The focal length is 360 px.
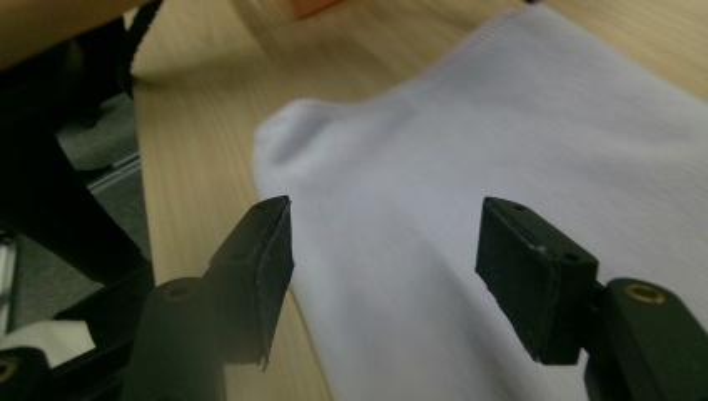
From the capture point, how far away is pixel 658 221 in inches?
5.69

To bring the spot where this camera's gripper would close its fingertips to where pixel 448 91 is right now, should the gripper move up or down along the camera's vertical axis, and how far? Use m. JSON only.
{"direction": "up", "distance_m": 0.069}

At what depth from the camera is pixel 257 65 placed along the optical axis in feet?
0.873

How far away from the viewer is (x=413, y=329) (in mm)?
142

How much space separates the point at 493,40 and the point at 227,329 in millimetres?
227

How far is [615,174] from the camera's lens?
0.159 metres

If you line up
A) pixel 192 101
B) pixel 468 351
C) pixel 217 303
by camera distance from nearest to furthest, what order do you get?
1. pixel 217 303
2. pixel 468 351
3. pixel 192 101

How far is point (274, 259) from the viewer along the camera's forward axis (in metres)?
0.084

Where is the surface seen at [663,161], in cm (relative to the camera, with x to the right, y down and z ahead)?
(13.6, -1.7, 15.8)

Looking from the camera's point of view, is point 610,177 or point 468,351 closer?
point 468,351

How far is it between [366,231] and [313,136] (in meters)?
0.073

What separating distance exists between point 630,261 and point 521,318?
9.2 centimetres

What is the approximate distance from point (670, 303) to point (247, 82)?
0.256 meters

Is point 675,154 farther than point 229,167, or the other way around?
point 229,167

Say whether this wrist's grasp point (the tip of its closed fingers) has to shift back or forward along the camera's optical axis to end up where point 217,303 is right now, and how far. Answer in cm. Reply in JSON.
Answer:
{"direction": "back", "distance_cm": 4.4}

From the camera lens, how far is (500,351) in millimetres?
132

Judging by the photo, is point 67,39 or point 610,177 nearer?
point 610,177

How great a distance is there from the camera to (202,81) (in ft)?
0.891

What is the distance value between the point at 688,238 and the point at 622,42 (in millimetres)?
121

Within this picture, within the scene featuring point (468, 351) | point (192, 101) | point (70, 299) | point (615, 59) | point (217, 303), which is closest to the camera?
point (217, 303)

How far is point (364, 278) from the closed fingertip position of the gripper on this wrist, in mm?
53

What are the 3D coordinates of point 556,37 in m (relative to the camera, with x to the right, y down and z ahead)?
(0.121, -0.096, 0.214)

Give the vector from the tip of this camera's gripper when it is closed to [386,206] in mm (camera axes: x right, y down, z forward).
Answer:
(7, -3, 64)

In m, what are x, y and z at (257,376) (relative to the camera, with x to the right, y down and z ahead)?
(-0.039, 0.072, 0.146)

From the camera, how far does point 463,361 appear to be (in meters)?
0.133

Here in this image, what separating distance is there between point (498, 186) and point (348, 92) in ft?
0.363

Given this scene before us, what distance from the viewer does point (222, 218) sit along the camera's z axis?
19.5 centimetres
